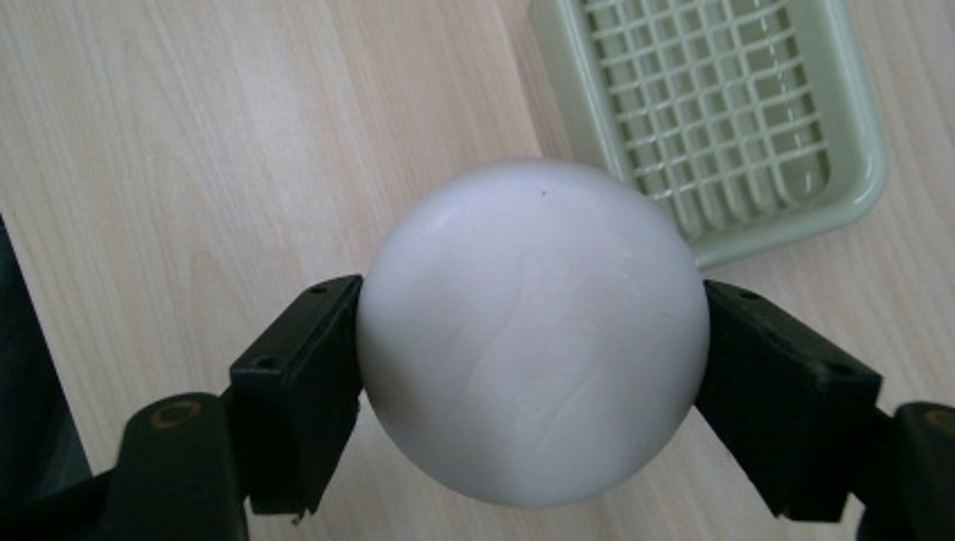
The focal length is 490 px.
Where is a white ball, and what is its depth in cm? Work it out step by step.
Pixel: (534, 316)
Opposite edges: (409, 457), (656, 209)
Size in pixels = √((656 - 409)² + (457 - 209)²) = 350 px
Actual size ≈ 6.0 cm
Distance = focal length × actual size / size in pixels = 490 × 6.0 / 350 = 8.4 cm
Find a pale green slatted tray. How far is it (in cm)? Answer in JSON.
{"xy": [715, 100], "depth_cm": 16.8}
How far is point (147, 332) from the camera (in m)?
0.192
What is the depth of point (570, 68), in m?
0.154
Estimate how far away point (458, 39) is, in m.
0.185
